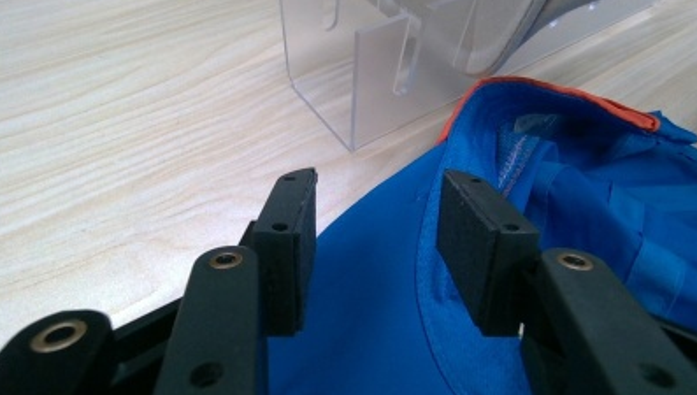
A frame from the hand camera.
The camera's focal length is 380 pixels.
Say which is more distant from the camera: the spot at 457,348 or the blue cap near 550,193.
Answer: The blue cap near 550,193
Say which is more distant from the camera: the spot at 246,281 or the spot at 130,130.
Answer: The spot at 130,130
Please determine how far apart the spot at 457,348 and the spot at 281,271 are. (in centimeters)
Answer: Around 7.0 cm
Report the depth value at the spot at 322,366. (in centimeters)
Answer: Around 10.8 cm
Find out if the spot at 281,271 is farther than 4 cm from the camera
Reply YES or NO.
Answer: YES
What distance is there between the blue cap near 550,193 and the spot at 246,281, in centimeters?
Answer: Around 12.8 cm
